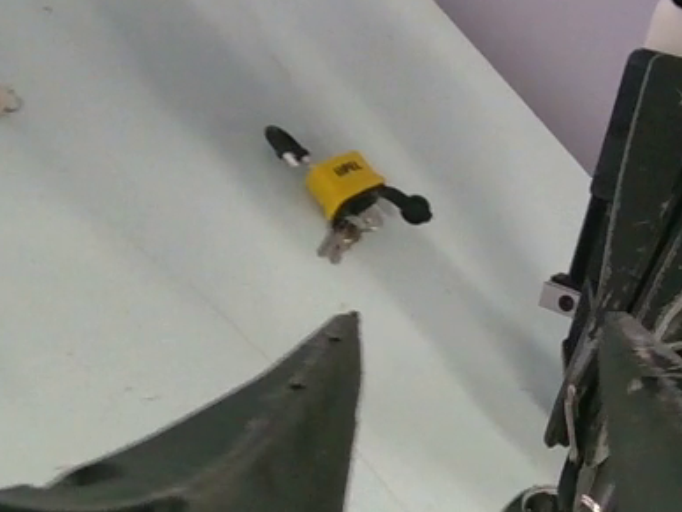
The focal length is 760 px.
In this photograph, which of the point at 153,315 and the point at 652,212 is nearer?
the point at 652,212

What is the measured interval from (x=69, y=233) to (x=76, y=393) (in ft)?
0.30

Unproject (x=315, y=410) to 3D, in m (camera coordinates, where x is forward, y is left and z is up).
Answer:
(0.106, 0.003, -0.021)

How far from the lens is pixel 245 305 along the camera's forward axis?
0.47 meters

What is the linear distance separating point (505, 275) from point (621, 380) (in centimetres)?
50.1

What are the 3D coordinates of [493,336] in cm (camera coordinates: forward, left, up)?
(56.4, -11.5, -6.1)

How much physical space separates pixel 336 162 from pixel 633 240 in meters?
0.36

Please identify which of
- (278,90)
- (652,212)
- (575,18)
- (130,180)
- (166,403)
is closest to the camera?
(652,212)

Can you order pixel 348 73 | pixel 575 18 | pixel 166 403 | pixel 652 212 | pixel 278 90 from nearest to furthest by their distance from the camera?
1. pixel 652 212
2. pixel 166 403
3. pixel 278 90
4. pixel 348 73
5. pixel 575 18

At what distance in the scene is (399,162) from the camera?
611 mm

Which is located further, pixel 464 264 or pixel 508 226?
pixel 508 226

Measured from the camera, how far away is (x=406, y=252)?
0.56 meters

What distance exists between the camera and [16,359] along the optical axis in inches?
15.72

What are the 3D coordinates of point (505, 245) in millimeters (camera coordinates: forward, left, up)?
(623, -138, 9)

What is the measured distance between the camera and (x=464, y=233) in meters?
0.61

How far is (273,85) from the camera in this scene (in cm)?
58.5

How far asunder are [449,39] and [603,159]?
538mm

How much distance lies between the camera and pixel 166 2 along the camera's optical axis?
574 millimetres

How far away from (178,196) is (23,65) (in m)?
0.12

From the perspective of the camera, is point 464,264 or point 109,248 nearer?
point 109,248

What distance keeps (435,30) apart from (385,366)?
0.38 m

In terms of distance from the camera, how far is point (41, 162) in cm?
45.9

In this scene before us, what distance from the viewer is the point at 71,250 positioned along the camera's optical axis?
0.44 meters
